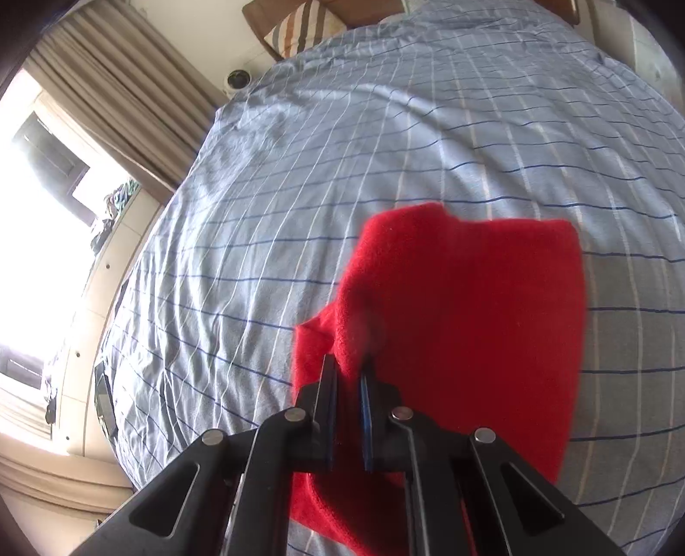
Depth reading at the sweater at (x=464, y=308)?
13.7 centimetres.
Give me the depth of the surface at (x=141, y=171).
126.6 centimetres.
The surface at (x=546, y=215) is less than 42 centimetres from camera, true? True or false?
True.
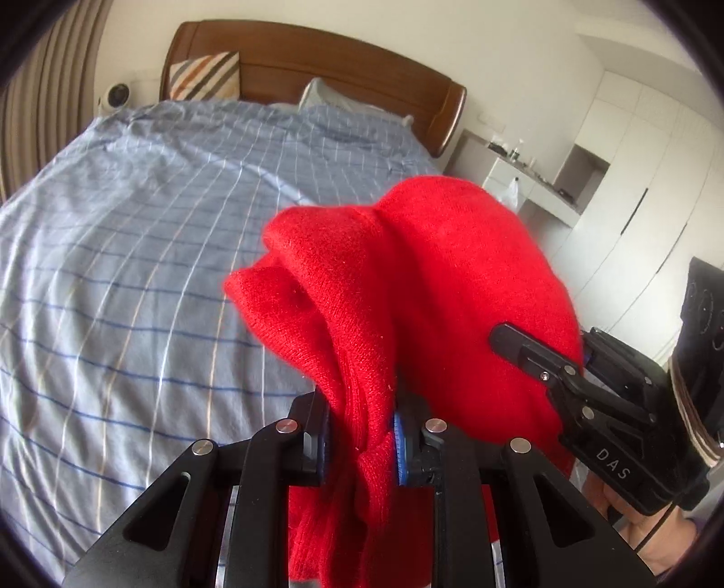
Depth reading at the surface at (x=445, y=114)?
141.8 centimetres.
Give me the depth of the blue checked cover at (x=136, y=253).
27.5 centimetres.
The surface at (x=583, y=327) is less than 85 centimetres from camera, true? True or false?
False.
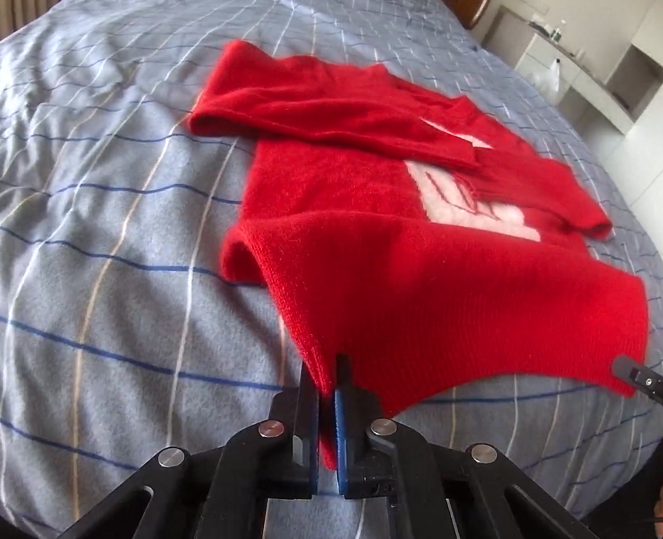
Depth reading at the sweater at (x=411, y=268)?
15.9 centimetres.
Give me the depth of the bed at (x=64, y=248).
13.0 centimetres.
The surface at (x=173, y=143) is less than 10 centimetres from camera, true? True or false?
False.
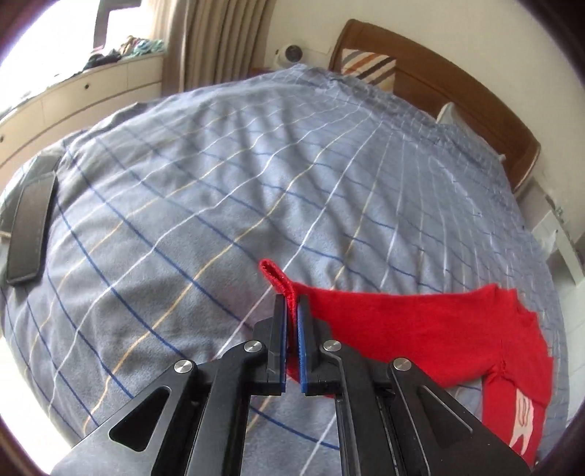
Depth reading at the small red sweater at (x=421, y=330)?
18.1 centimetres.
Give me the depth of the surface at (x=419, y=352).
16.7 centimetres.
The surface at (x=442, y=229) is less than 21 centimetres from camera, true? True or false?
False.
